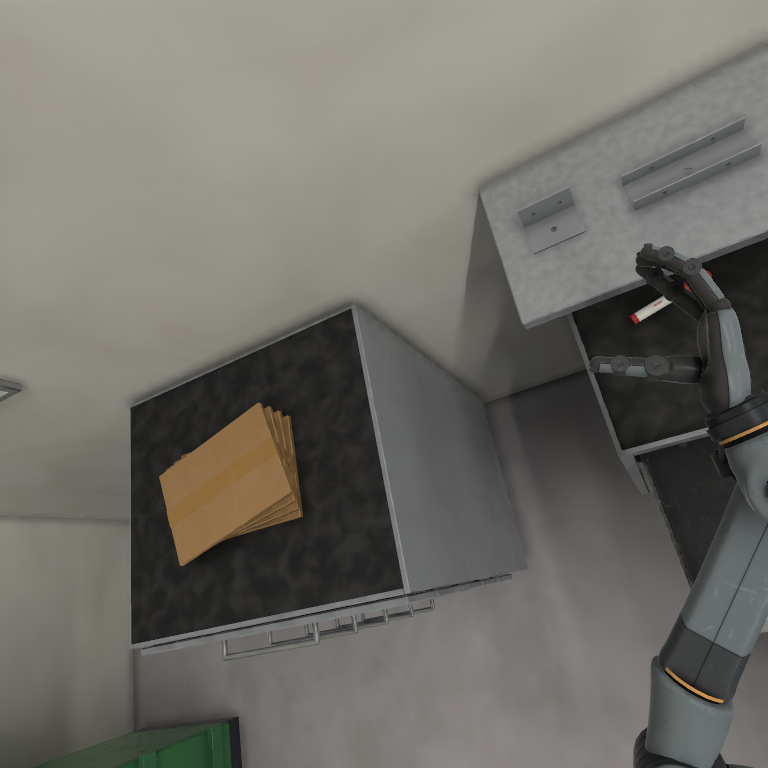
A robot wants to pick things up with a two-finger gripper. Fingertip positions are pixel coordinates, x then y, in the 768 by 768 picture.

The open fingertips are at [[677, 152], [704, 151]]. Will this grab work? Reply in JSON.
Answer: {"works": false, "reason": "finger_hits_object"}

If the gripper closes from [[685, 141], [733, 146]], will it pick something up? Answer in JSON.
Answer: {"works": true}

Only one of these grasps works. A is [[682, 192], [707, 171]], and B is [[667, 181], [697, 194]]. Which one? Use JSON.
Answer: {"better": "B", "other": "finger_hits_object"}

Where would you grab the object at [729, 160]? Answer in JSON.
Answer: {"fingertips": [[686, 172], [703, 192]]}

